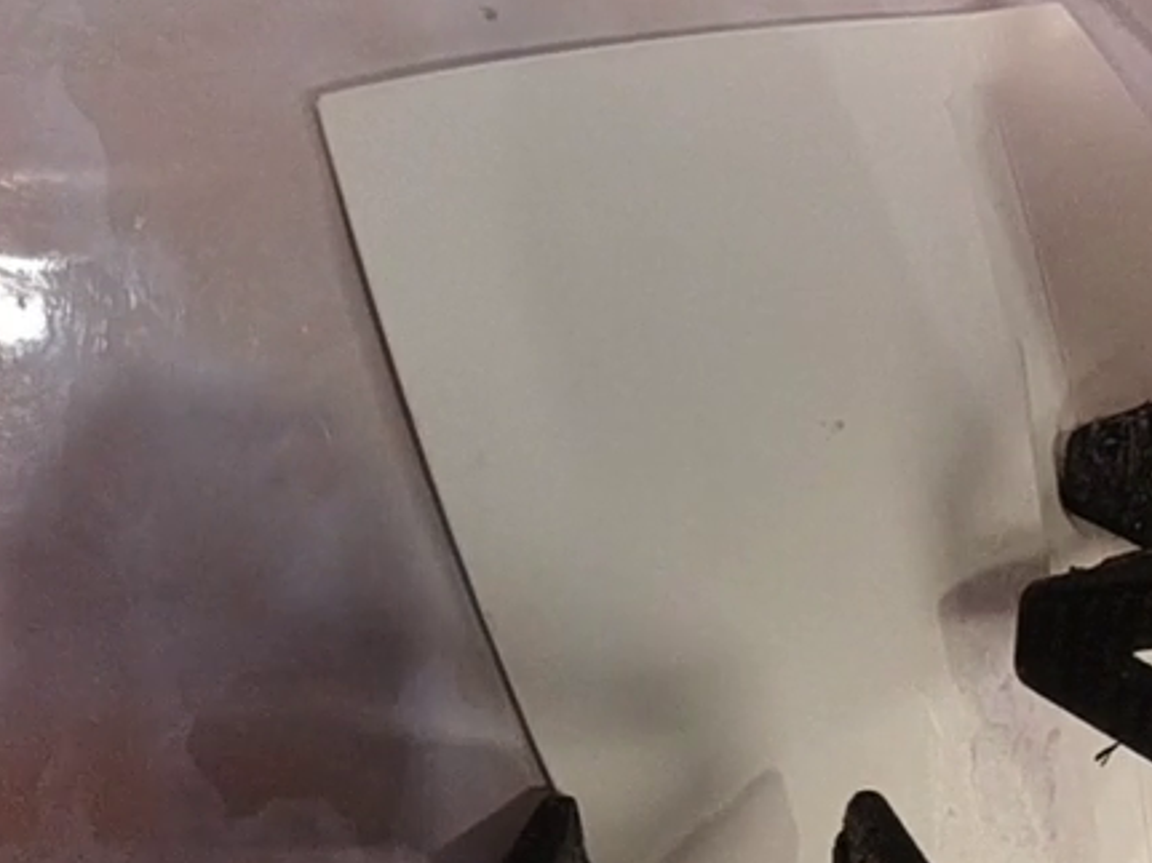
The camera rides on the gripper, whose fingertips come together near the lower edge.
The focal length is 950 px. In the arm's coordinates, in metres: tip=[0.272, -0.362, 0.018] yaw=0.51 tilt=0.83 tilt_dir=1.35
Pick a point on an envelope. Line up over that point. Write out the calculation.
Envelope: pixel (725, 418)
Spot straight below the gripper: (655, 806)
Error right in the image ≈ 0.010 m
Error up in the image ≈ 0.047 m
Image right, in the arm's axes = (cos(yaw), sin(yaw)) = (cos(0.51), sin(0.51)) = (0.873, 0.488)
Image up, in the arm's axes = (-sin(yaw), cos(yaw)) = (-0.488, 0.873)
Move = error right · image right + error up · image up = 0.010 · (0.873, 0.488) + 0.047 · (-0.488, 0.873) = (-0.014, 0.046) m
Goal = tip + move = (0.272, -0.362) + (-0.014, 0.046) = (0.258, -0.316) m
Length of the move = √((-0.014)² + 0.046²) = 0.048 m
Already lined up (within 0.02 m)? 0.048 ≥ 0.02, so no
